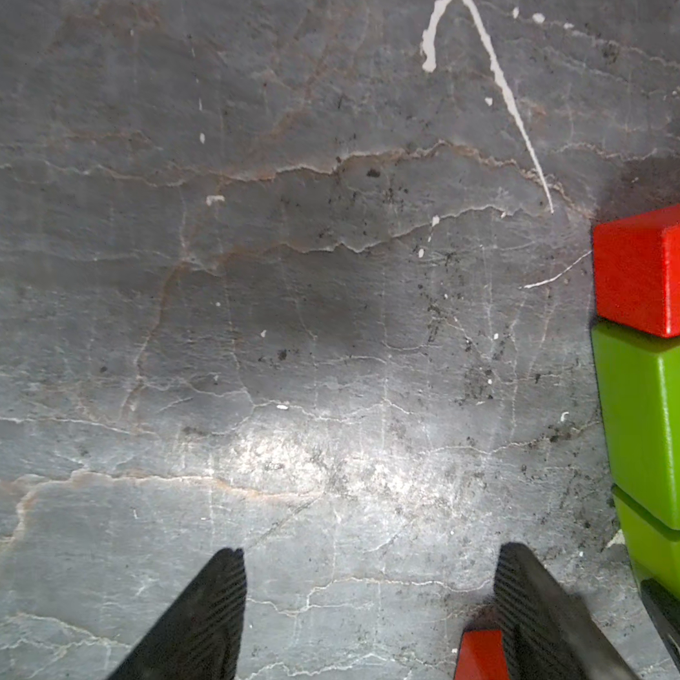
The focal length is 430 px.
The in-plane displacement between the gripper axis and the red block at (480, 679) amounts to 39 millimeters right and 83 millimeters down.
The camera is separated from the red block at (480, 679) by 153 millimeters.
